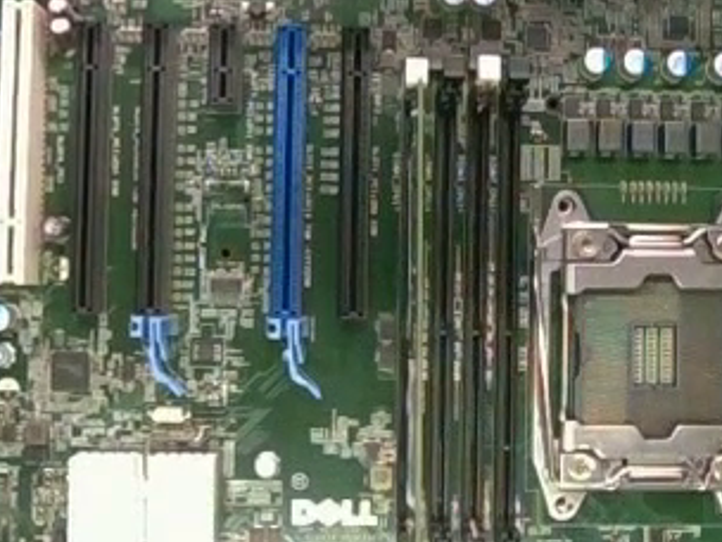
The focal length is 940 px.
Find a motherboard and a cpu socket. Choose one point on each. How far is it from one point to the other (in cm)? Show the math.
Motherboard: pixel (421, 234), depth ≈ 29.6 cm
Cpu socket: pixel (651, 360), depth ≈ 29.7 cm
Offset in the image plane ≈ 8.3 cm
Depth offset = 29.7 - 29.6 = 0.1 cm
Total distance = sqrt(offset in the image plane^2 + depth offset^2) = sqrt(8.3^2 + 0.1^2) = 8.3 cm
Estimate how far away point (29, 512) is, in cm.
29.0
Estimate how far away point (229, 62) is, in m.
0.291
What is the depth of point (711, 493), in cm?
29.8
